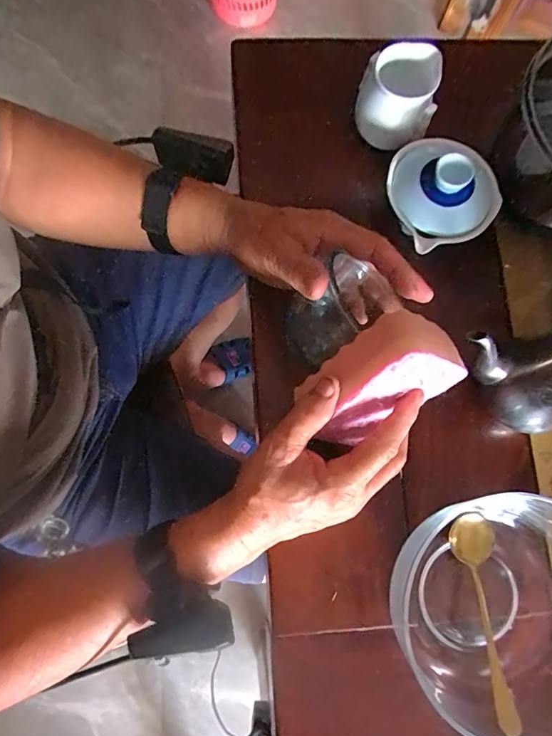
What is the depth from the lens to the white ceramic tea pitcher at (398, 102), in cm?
41.2
